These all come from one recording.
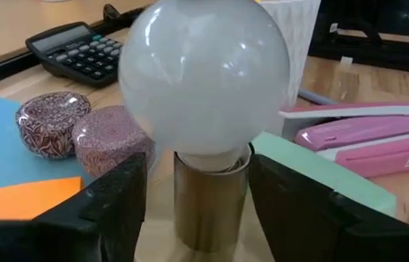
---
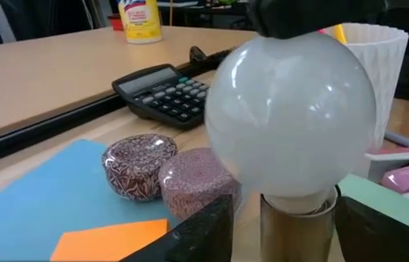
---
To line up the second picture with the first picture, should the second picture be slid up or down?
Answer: Up
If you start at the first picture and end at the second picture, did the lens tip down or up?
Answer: Up
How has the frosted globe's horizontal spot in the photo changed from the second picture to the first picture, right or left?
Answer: Left
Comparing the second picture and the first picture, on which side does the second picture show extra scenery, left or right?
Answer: Left
